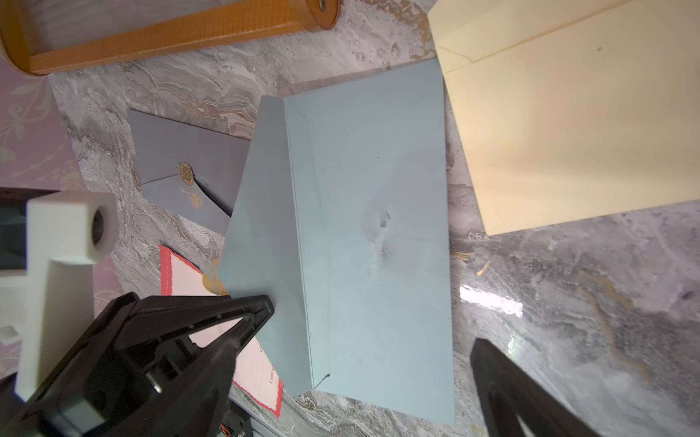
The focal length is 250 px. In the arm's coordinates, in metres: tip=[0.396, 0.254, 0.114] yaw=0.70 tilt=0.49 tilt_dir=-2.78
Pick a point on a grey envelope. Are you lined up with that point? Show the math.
Grey envelope: pixel (171, 143)
Going straight down, the gripper lands at: (410, 253)
Offset right in the picture ≈ -0.277 m
Offset up in the picture ≈ 0.065 m
Picture right, in the arm's axes = (cos(yaw), sin(yaw)) = (cos(0.70), sin(0.70)) = (0.765, 0.644)
Picture up, in the arm's axes = (-sin(yaw), cos(yaw)) = (-0.644, 0.765)
Move = offset right * picture right + offset up * picture up = -0.277 * (0.765, 0.644) + 0.065 * (-0.644, 0.765) = (-0.254, -0.129) m
Target = tip + move = (0.396, 0.254) + (-0.254, -0.129) = (0.142, 0.125) m
Distance to move = sqrt((-0.254)^2 + (-0.129)^2) = 0.285 m
Lined up (within 0.02 m)? 0.285 >= 0.02, so no
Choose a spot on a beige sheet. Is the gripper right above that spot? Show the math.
Beige sheet: pixel (572, 81)
Going straight down, the gripper lands at: (410, 253)
Offset right in the picture ≈ 0.070 m
Offset up in the picture ≈ 0.100 m
Picture right, in the arm's axes = (cos(yaw), sin(yaw)) = (cos(0.70), sin(0.70)) = (0.765, 0.644)
Picture up, in the arm's axes = (-sin(yaw), cos(yaw)) = (-0.644, 0.765)
Move = offset right * picture right + offset up * picture up = 0.070 * (0.765, 0.644) + 0.100 * (-0.644, 0.765) = (-0.011, 0.122) m
Target = tip + move = (0.396, 0.254) + (-0.011, 0.122) = (0.385, 0.376) m
Distance to move = sqrt((-0.011)^2 + 0.122^2) = 0.122 m
Lined up (within 0.02 m)? 0.122 >= 0.02, so no
